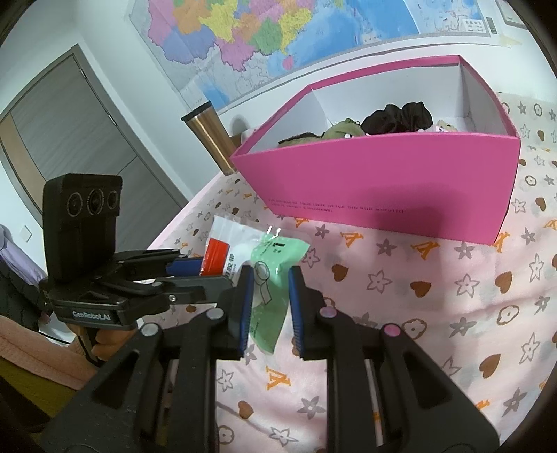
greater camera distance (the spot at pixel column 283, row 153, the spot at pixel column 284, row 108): the spot at pixel column 284, row 108
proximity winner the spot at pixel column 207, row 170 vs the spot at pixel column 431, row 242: the spot at pixel column 431, row 242
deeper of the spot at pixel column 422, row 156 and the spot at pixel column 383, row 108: the spot at pixel column 383, row 108
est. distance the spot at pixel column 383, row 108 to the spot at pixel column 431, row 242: 259mm
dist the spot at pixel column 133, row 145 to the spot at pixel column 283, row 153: 1415mm
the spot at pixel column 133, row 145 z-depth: 1164mm
